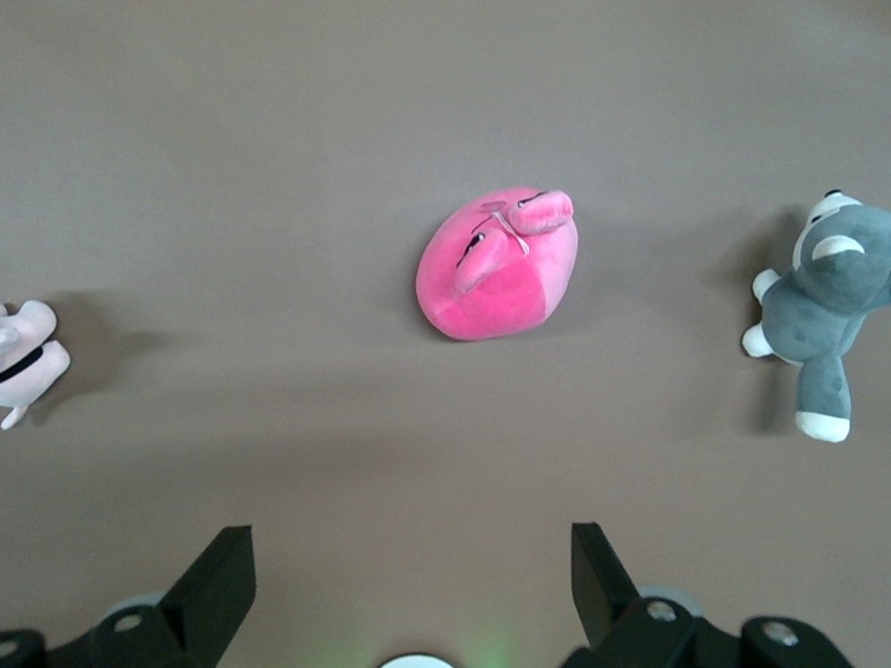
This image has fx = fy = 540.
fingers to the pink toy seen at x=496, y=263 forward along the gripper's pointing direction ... 36.2 centimeters
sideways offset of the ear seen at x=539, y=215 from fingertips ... Right: 9.4 centimeters
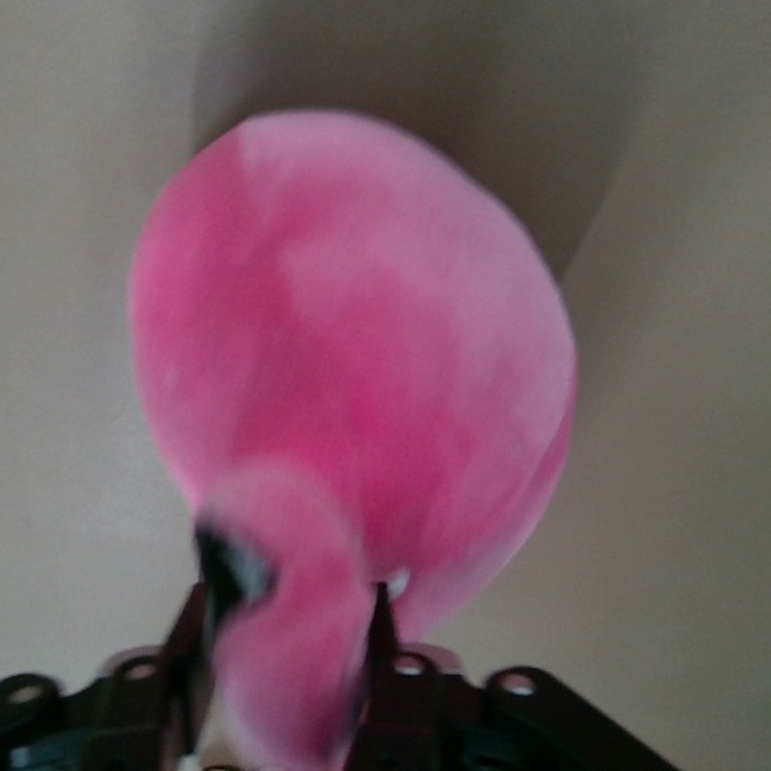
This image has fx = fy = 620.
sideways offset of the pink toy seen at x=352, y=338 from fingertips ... Right: 1.7 centimeters
